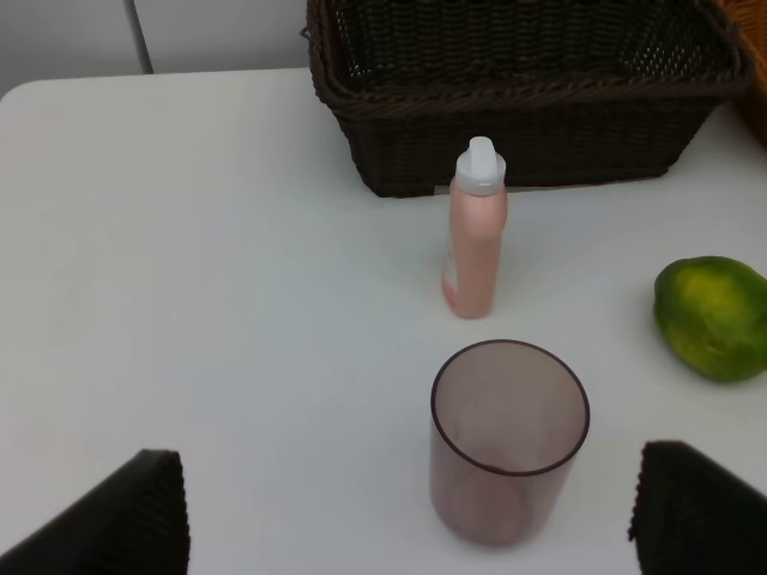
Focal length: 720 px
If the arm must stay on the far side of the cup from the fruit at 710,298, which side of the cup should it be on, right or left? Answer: left
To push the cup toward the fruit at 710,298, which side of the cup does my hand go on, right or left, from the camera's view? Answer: left
